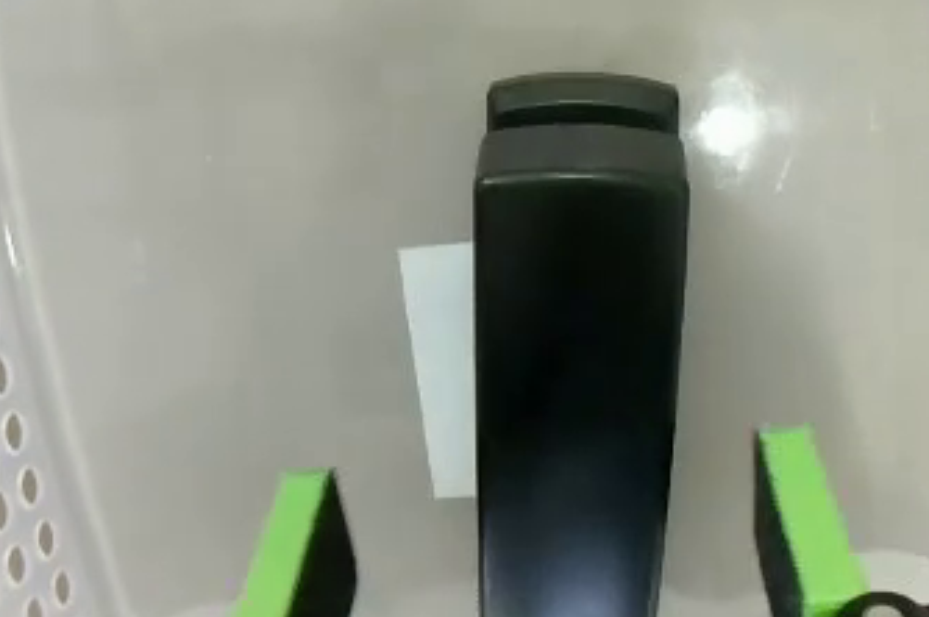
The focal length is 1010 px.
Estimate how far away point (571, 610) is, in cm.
14.7
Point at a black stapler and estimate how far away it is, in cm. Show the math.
Location: (579, 423)
Opposite edges: (477, 418), (674, 418)
Apparent span = 674 - 477 = 197 px
True span ≈ 2.8 cm
Depth = focal length * true span / apparent span = 1010 * 2.8 / 197 = 14.4 cm
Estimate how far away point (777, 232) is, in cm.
17.7
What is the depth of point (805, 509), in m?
0.119
